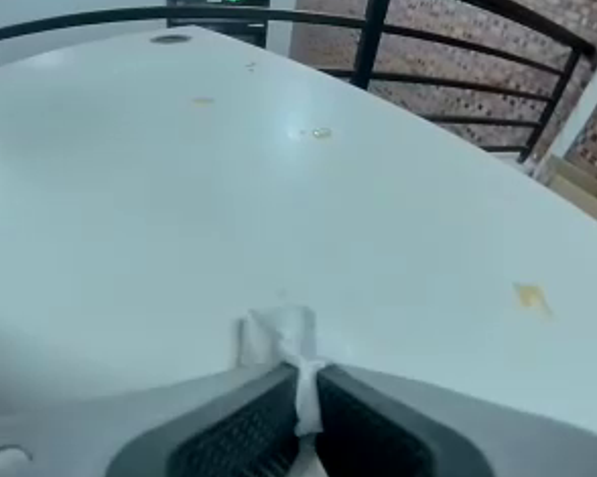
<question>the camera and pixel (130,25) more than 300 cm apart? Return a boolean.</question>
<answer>true</answer>
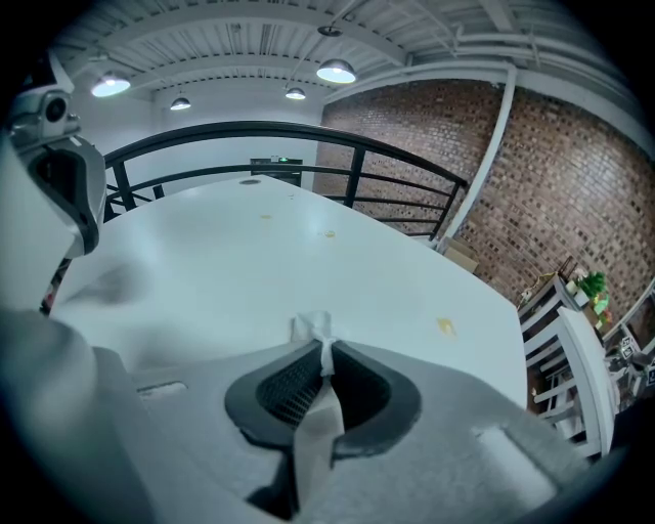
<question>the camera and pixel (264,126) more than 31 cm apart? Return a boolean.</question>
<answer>true</answer>
